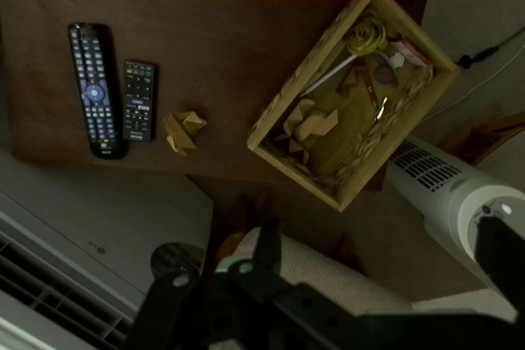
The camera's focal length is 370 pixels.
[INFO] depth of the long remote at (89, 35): 55.1 centimeters.
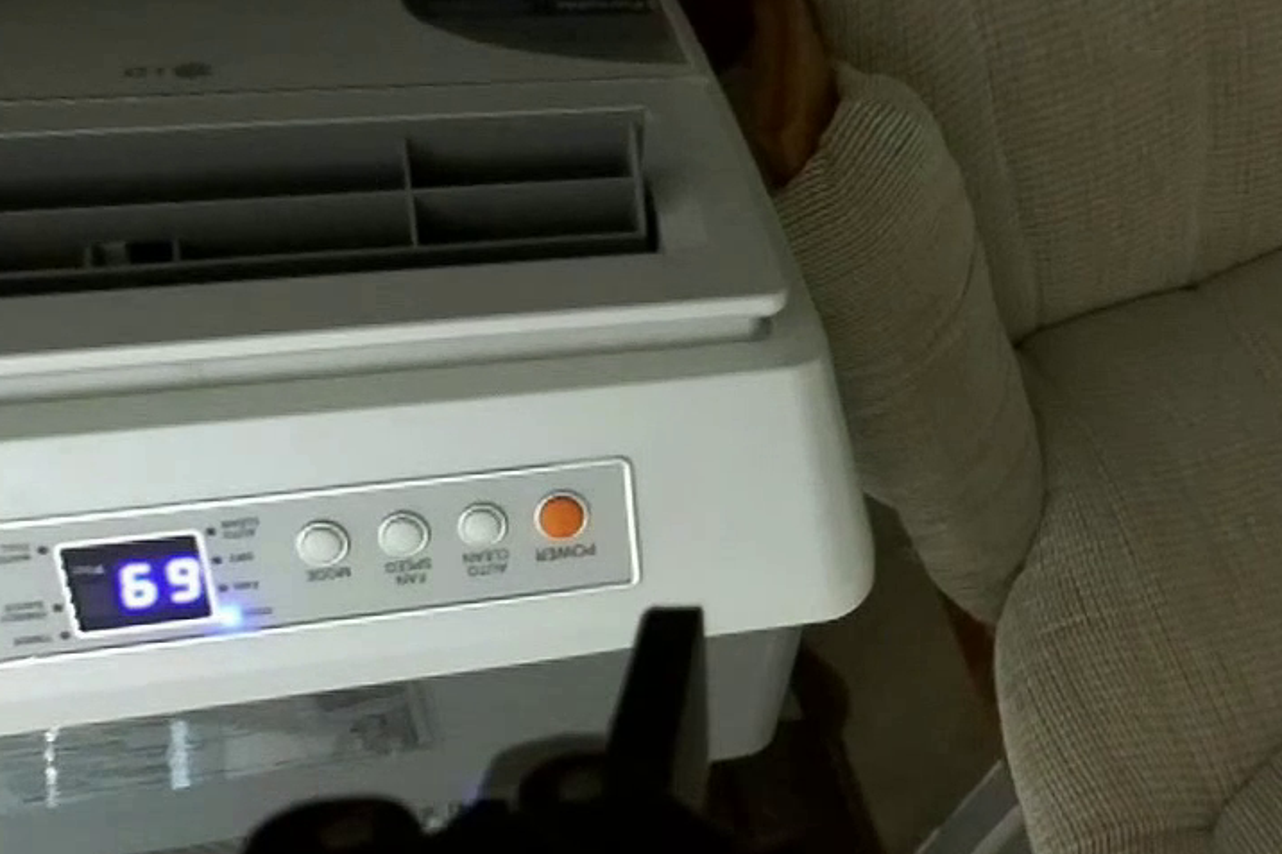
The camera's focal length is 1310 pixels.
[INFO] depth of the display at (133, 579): 41.8 centimeters.
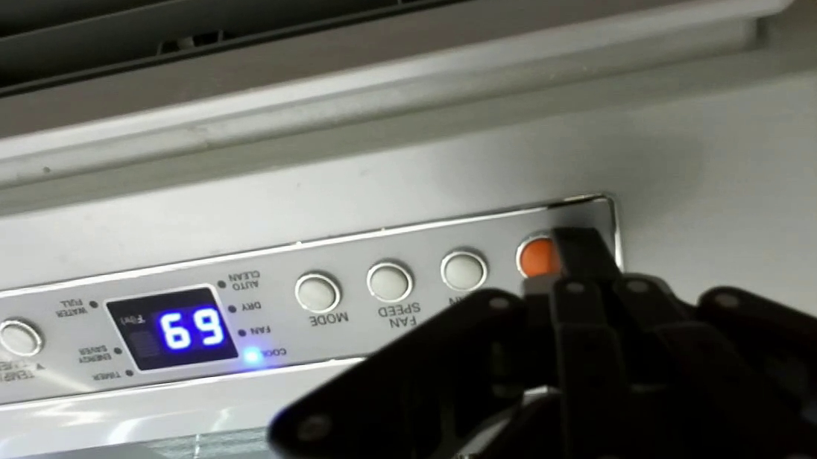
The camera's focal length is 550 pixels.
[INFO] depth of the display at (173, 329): 19.5 centimeters.
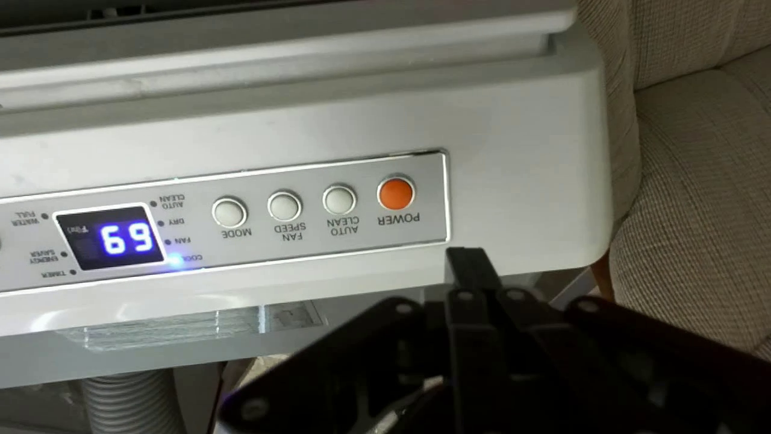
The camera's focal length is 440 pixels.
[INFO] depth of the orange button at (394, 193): 20.4 centimeters.
